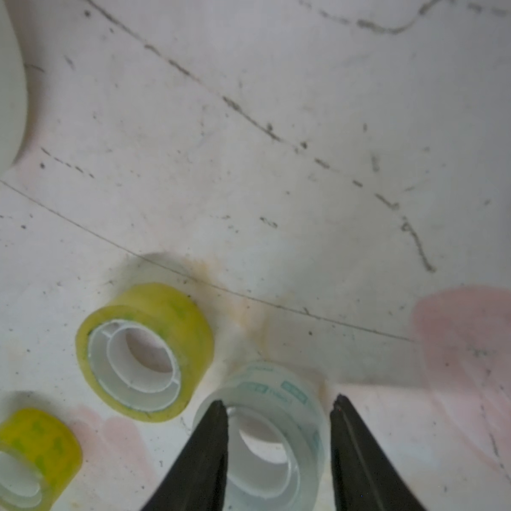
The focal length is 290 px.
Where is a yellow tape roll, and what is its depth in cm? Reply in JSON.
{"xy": [151, 323], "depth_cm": 9.4}
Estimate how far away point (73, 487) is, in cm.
16.0
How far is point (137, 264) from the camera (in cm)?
10.9
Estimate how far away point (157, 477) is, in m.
0.144
